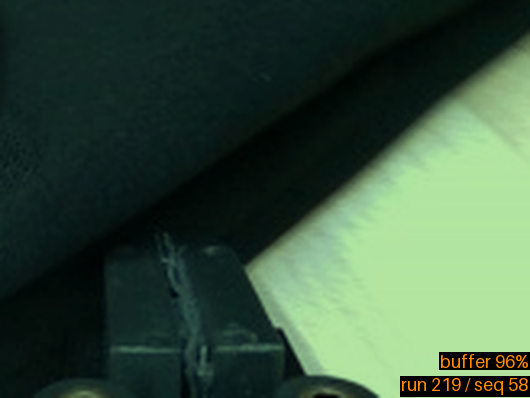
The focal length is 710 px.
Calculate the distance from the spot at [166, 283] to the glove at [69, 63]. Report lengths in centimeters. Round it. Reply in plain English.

Straight line: 4 cm.

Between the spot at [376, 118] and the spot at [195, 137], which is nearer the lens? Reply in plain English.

The spot at [195, 137] is in front.

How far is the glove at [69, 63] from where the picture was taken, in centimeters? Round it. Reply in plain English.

About 10 cm.

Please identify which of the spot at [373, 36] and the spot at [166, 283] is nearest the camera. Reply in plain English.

It's the spot at [166, 283].

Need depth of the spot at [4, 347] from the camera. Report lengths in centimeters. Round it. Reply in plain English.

Approximately 9 cm.

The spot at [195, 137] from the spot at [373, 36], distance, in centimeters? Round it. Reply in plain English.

I'd say 4 cm.

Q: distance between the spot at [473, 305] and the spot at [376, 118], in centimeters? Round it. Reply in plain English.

I get 4 cm.

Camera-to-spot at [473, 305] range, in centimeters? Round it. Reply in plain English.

The depth is 12 cm.

